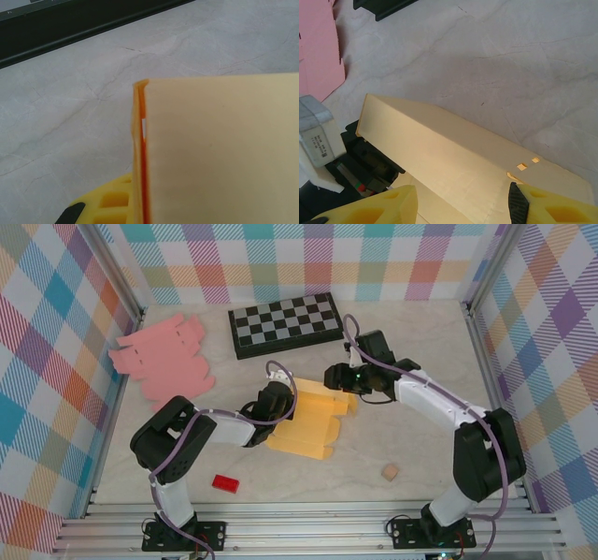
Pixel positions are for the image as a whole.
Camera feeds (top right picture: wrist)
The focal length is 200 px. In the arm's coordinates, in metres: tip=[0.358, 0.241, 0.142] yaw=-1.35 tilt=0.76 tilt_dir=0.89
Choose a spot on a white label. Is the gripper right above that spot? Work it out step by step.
White label: at (317, 139)
Spot straight below the gripper: (491, 182)
Offset right in the picture ≈ -0.111 m
Offset up in the picture ≈ 0.028 m
Picture right, in the arm's axes = (cos(yaw), sin(yaw)) = (cos(-1.35), sin(-1.35)) = (0.219, -0.976)
Picture up, in the arm's axes = (-sin(yaw), cos(yaw)) = (0.976, 0.219)
Move = offset right × picture right + offset up × picture up = -0.111 × (0.219, -0.976) + 0.028 × (0.976, 0.219) = (0.003, 0.114) m
New position = tip + move = (0.358, 0.241) + (0.003, 0.114) = (0.361, 0.355) m
Distance to move = √(0.003² + 0.114²) = 0.114 m
Lined up (within 0.02 m)? 0.114 ≥ 0.02, so no
